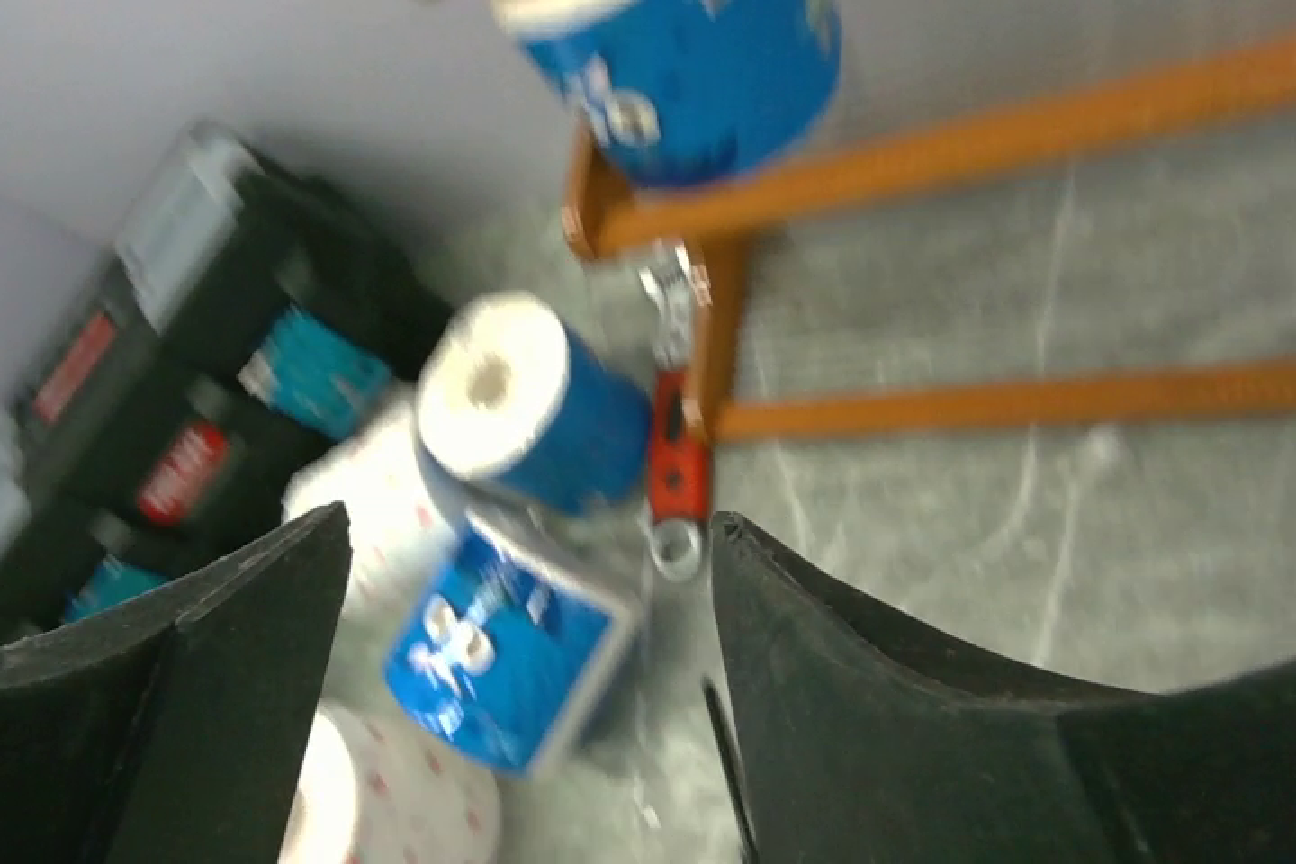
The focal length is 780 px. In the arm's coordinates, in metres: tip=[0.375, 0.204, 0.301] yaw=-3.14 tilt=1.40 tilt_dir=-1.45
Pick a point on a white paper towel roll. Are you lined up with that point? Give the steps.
White paper towel roll: at (395, 805)
Spot straight below the gripper: (918, 712)
Offset right in the image ~ -0.241 m
Offset up in the image ~ -0.037 m
Image right, in the arm's axes = (cos(yaw), sin(yaw)) = (cos(-3.14), sin(-3.14)) = (-1.000, -0.002)
Image up, in the arm's axes = (-sin(yaw), cos(yaw)) = (0.002, -1.000)
Move = offset right * image right + offset up * image up = -0.241 * (-1.000, -0.002) + (-0.037) * (0.002, -1.000) = (0.241, 0.037) m
Target = tip + move = (0.375, 0.204) + (0.241, 0.037) = (0.616, 0.241) m
Length of the move = sqrt(0.241**2 + 0.037**2) = 0.244 m
Lined up (within 0.02 m)? 0.244 >= 0.02, so no
